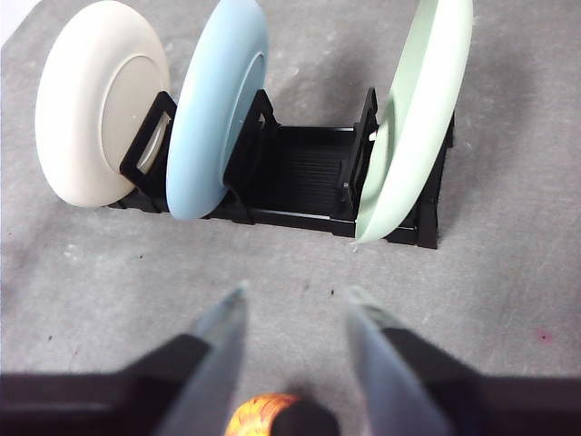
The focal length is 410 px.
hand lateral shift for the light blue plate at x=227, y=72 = left: 5 centimeters
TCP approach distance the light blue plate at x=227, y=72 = 18 centimeters
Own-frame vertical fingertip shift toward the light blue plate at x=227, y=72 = up
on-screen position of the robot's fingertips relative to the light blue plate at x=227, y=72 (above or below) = below
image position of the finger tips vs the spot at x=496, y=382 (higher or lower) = higher
